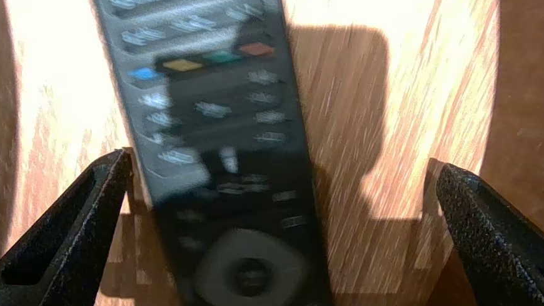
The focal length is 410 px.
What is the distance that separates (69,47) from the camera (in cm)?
13.2

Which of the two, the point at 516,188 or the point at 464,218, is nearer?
the point at 464,218

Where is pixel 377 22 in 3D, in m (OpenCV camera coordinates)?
(0.033, -0.040, 0.130)

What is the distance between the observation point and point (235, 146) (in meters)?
0.12

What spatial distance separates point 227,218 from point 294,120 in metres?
0.04

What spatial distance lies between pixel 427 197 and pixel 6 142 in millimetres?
147

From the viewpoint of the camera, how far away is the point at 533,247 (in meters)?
0.06

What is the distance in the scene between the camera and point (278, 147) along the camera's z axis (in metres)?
0.12

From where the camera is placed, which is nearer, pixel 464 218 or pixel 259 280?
pixel 464 218

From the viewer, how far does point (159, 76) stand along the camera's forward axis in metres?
0.12

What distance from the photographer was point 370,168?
5.48 inches

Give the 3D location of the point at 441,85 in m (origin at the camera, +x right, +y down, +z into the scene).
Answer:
(0.054, -0.021, 0.135)

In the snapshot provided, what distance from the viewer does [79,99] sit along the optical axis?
13.5cm

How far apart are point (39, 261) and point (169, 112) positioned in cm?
6.9

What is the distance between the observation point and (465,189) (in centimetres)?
7.6

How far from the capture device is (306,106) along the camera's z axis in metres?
0.13

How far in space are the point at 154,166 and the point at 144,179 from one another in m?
0.01

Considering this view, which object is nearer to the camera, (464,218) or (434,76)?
(464,218)

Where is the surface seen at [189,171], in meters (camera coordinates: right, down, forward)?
(-0.025, 0.006, 0.125)

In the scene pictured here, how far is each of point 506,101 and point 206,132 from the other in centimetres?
9.2

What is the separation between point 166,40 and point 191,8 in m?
0.01
